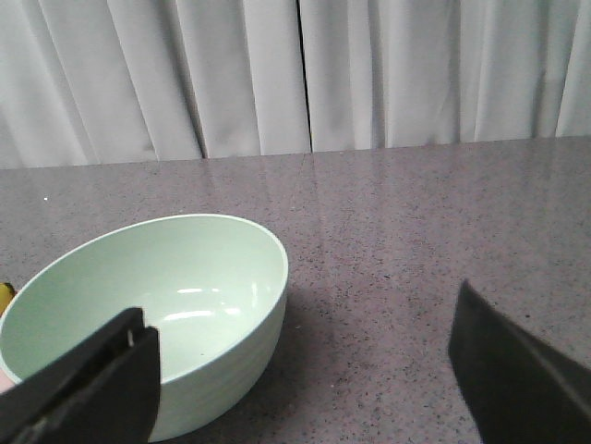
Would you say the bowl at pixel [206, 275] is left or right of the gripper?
left
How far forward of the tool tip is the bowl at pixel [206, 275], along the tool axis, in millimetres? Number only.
270
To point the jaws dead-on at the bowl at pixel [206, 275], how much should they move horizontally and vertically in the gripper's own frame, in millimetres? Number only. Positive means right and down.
(-84, 129)
